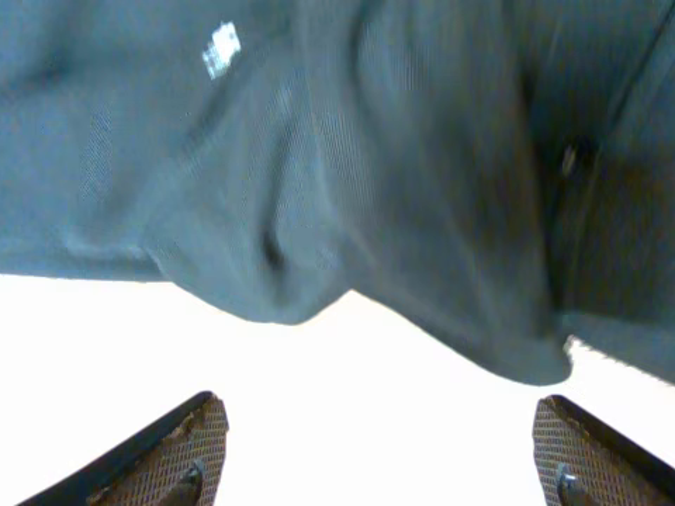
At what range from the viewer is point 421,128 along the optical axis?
0.486ft

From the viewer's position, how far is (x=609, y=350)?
0.164 meters

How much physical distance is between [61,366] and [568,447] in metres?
0.272

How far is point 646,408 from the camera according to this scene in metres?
0.174

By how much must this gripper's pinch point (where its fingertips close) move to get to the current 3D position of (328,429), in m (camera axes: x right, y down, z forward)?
(-0.012, 0.053, 0.132)

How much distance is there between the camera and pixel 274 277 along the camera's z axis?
188 mm

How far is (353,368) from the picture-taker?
0.209m

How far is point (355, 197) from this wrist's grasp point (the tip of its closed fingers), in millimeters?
84

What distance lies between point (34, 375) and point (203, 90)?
206mm

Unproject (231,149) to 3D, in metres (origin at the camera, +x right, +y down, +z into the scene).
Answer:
(-0.040, -0.039, 0.177)

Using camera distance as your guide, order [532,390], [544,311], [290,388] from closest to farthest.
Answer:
[544,311], [532,390], [290,388]

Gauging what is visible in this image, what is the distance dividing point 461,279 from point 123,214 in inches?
5.65

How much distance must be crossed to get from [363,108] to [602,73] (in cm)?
7.6

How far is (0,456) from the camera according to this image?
0.317 meters

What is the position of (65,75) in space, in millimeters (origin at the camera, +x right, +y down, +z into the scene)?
(-107, -70, 189)

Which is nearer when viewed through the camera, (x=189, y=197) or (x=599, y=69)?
(x=599, y=69)

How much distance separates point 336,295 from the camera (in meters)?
0.191

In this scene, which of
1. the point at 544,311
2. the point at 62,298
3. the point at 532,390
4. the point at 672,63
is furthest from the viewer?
the point at 62,298

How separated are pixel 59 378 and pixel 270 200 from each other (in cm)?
18.5

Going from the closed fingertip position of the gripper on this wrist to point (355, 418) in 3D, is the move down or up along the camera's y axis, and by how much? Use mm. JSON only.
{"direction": "down", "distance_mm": 45}

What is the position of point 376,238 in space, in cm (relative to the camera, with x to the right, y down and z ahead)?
(1.4, -0.5, 16.3)

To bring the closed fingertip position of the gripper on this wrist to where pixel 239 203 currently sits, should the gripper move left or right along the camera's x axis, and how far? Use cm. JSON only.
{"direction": "left", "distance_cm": 4.6}

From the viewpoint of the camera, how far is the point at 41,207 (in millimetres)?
210

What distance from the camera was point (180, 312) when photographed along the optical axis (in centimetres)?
22.6

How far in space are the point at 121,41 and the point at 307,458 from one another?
0.207 meters

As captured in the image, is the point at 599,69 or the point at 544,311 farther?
the point at 544,311
